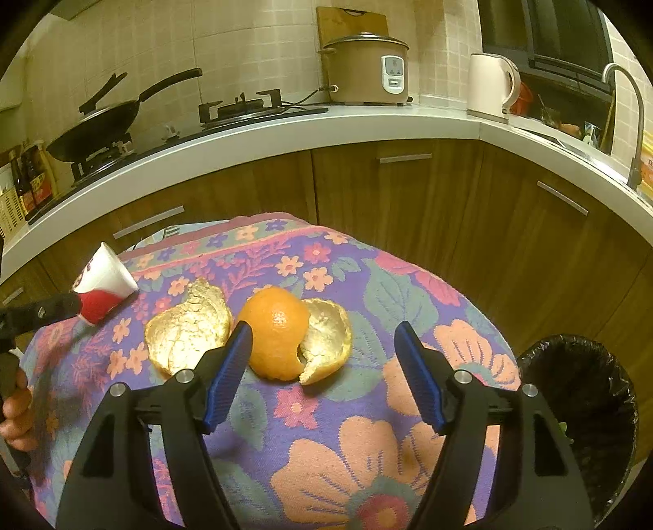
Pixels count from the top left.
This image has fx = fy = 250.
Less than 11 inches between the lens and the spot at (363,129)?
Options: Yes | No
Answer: No
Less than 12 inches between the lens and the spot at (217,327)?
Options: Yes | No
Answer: Yes
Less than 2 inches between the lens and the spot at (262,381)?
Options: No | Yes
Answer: No
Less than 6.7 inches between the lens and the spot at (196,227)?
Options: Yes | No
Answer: No
